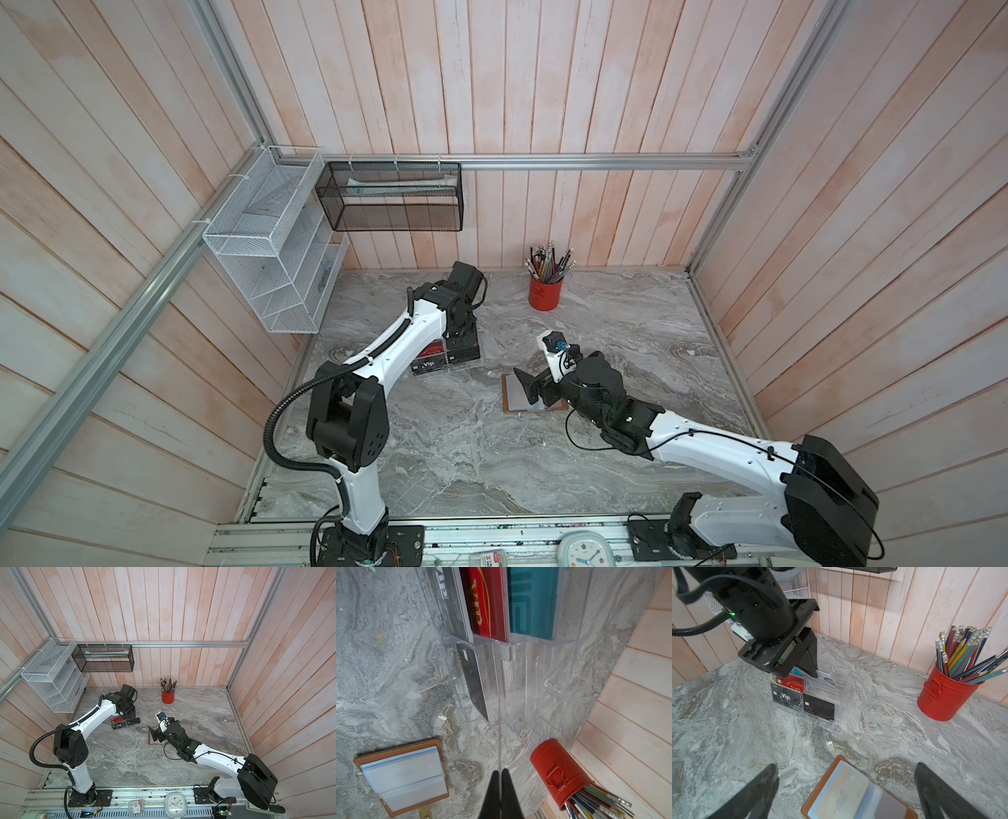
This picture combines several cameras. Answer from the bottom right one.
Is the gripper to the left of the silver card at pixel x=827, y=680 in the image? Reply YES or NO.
NO
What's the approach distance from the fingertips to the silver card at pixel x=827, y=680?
Around 0.176 metres
